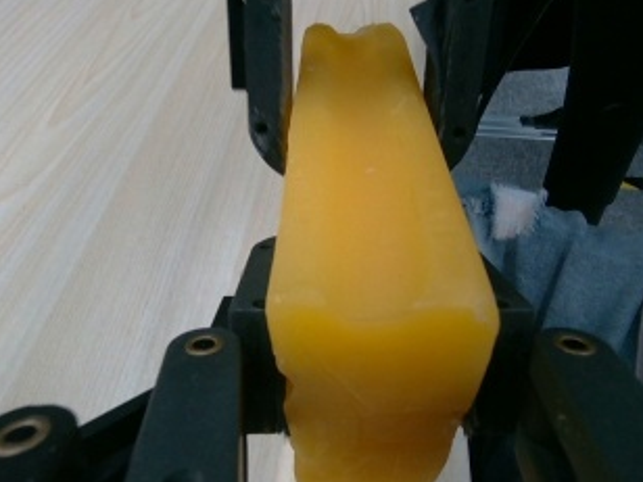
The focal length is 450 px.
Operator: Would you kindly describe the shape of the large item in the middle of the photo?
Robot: A long, tapered block
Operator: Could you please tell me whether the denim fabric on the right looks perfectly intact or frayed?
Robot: The denim looks frayed, with a worn whitish patch.
Operator: Tell me the distance from the camera to the spot at pixel (x=26, y=336). Use a full sentence.
Robot: From the lens, the spot at pixel (x=26, y=336) is about 7.9 in away.
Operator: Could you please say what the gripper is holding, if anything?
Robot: The gripper is holding a yellow-orange, waxy-looking block.
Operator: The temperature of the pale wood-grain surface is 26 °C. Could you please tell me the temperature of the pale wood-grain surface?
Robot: 26 °C
